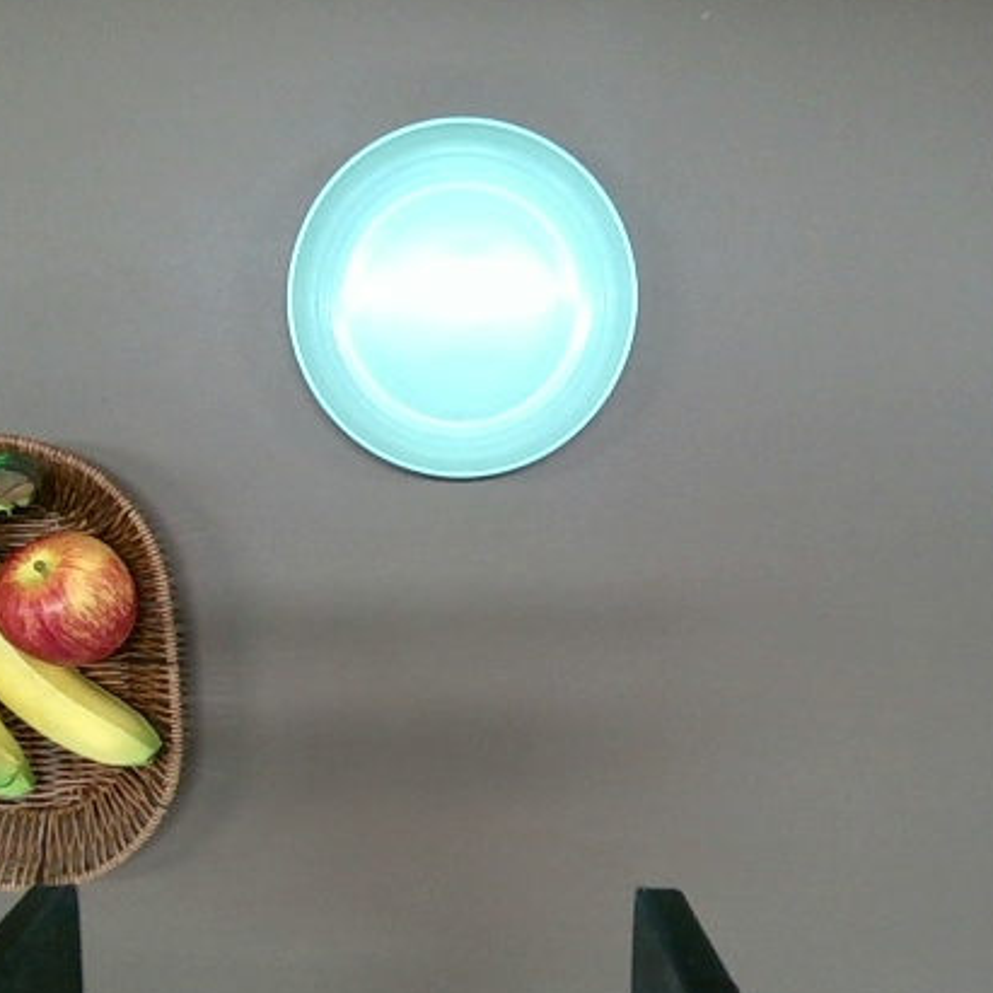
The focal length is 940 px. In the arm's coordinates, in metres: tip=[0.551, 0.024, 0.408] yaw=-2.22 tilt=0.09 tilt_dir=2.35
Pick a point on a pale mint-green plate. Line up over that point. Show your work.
Pale mint-green plate: pixel (462, 283)
Spot straight below the gripper: (409, 536)
Gap right in the image ≈ 0.033 m
Gap up in the image ≈ 0.148 m
Image right, in the arm's axes = (cos(yaw), sin(yaw)) = (cos(-2.22), sin(-2.22)) = (-0.605, -0.797)
Image up, in the arm's axes = (-sin(yaw), cos(yaw)) = (0.797, -0.605)
Move = gap right × image right + gap up × image up = 0.033 × (-0.605, -0.797) + 0.148 × (0.797, -0.605) = (0.098, -0.116) m
New position = tip + move = (0.551, 0.024) + (0.098, -0.116) = (0.649, -0.092) m
Distance to move = √(0.098² + (-0.116)²) = 0.152 m
Already lined up (within 0.02 m)? 0.152 ≥ 0.02, so no
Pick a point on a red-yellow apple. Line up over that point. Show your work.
Red-yellow apple: pixel (64, 593)
Spot straight below the gripper: (409, 536)
Gap right in the image ≈ -0.186 m
Gap up in the image ≈ -0.014 m
Image right, in the arm's axes = (cos(yaw), sin(yaw)) = (cos(-2.22), sin(-2.22)) = (-0.605, -0.797)
Image up, in the arm's axes = (-sin(yaw), cos(yaw)) = (0.797, -0.605)
Move = gap right × image right + gap up × image up = -0.186 × (-0.605, -0.797) + (-0.014) × (0.797, -0.605) = (0.101, 0.157) m
New position = tip + move = (0.551, 0.024) + (0.101, 0.157) = (0.652, 0.181) m
Distance to move = √(0.101² + 0.157²) = 0.187 m
Already lined up (within 0.02 m)? 0.187 ≥ 0.02, so no
